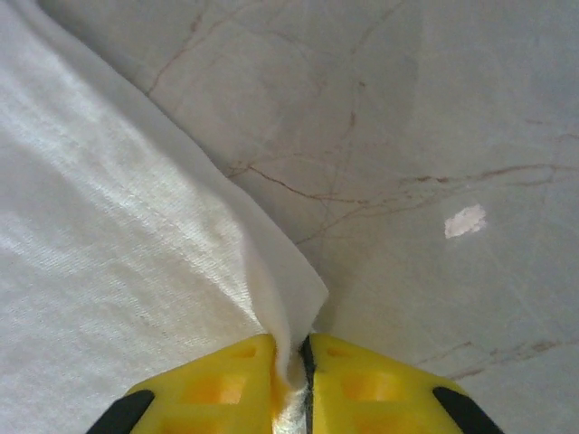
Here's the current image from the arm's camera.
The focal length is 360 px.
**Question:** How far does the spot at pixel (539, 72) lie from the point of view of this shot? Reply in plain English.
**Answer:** The spot at pixel (539, 72) has a depth from the camera of 2.5 in.

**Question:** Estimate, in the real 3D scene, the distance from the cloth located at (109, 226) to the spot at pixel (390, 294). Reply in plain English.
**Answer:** Straight-line distance, the cloth located at (109, 226) to the spot at pixel (390, 294): 2.8 in.

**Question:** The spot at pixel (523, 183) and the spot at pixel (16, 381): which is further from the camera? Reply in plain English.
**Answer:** From the camera's viewpoint, the farther of the spot at pixel (523, 183) and the spot at pixel (16, 381) is the spot at pixel (16, 381).

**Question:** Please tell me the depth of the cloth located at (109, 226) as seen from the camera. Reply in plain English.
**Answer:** From the viewpoint of this photo, the cloth located at (109, 226) is 3.4 in away.

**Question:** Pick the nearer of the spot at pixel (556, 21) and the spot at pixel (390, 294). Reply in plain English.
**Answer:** The nearer to the camera, of the spot at pixel (556, 21) and the spot at pixel (390, 294), is the spot at pixel (556, 21).

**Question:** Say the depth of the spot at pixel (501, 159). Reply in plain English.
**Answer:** In camera coordinates, the spot at pixel (501, 159) has a depth of 2.8 in.

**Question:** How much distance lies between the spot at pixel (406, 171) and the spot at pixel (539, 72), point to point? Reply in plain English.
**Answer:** The distance of the spot at pixel (406, 171) from the spot at pixel (539, 72) is about 1.1 in.

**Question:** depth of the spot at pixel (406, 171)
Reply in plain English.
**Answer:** The camera is separated from the spot at pixel (406, 171) by 2.9 in.

